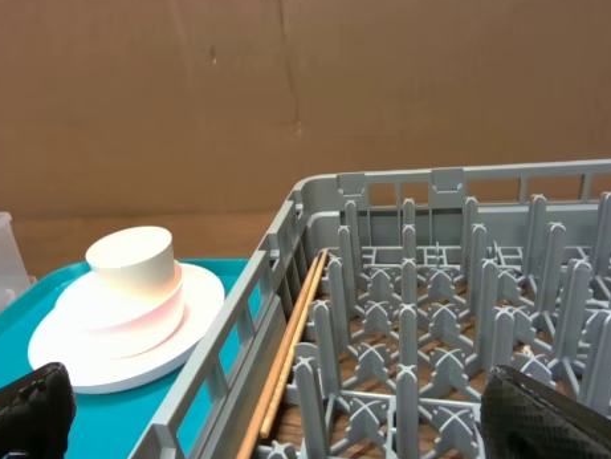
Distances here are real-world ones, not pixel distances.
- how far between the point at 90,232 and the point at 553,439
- 28.5 inches.
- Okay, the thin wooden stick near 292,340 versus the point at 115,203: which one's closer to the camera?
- The thin wooden stick near 292,340.
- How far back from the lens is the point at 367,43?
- 20.9 inches.
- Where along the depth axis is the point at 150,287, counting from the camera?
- 14.4 inches.
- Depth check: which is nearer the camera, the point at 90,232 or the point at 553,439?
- The point at 553,439.
